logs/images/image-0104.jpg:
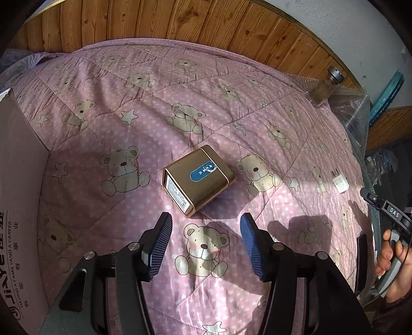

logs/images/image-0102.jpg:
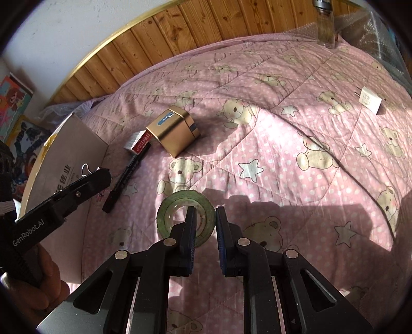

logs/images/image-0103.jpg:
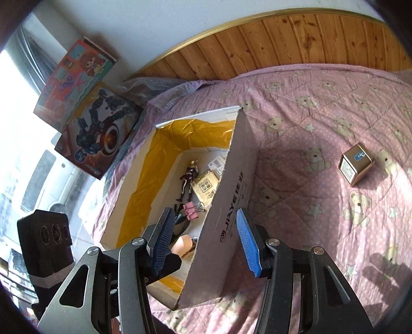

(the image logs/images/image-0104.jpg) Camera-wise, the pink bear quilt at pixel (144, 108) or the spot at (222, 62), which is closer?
pink bear quilt at pixel (144, 108)
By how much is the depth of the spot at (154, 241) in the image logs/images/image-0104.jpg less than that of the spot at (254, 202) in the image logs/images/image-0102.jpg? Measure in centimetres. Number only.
7.3
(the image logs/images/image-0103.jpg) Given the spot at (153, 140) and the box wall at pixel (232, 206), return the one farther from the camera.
spot at (153, 140)
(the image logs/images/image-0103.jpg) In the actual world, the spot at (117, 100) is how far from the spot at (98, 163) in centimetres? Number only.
34.5
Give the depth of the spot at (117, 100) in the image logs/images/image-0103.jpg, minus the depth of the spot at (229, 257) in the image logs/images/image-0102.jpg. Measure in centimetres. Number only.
63.2
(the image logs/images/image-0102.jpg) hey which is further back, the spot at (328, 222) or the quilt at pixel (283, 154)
quilt at pixel (283, 154)
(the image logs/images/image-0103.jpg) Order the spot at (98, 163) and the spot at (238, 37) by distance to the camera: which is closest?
spot at (238, 37)
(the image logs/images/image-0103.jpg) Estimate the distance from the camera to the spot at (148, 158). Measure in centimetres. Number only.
35.9
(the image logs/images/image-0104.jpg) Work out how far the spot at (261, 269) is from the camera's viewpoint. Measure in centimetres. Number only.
6.7
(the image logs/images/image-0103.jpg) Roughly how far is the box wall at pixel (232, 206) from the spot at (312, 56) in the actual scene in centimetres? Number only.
57.0
